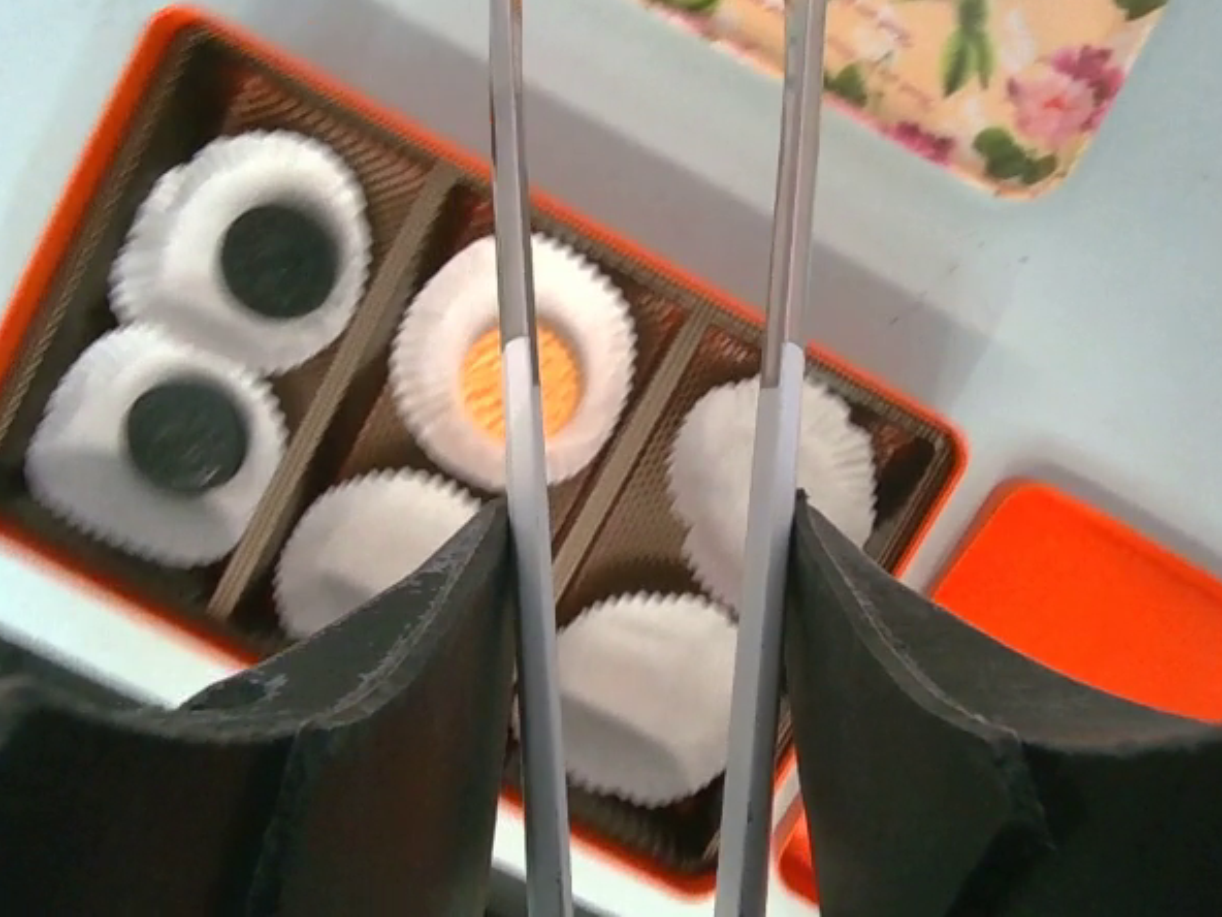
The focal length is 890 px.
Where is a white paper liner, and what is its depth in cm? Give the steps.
Position in the image: (176, 529)
Edges: (113, 543), (200, 349)
Apparent size = √((200 - 113)² + (543 - 349)²) = 213 px
Actual size ≈ 8.1 cm
Depth = focal length × actual size / apparent size = 890 × 8.1 / 213 = 33.8 cm
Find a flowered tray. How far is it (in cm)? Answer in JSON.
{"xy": [991, 17], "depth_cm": 34.8}
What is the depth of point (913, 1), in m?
0.347
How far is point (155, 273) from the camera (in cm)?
34.2
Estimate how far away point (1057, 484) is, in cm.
36.9
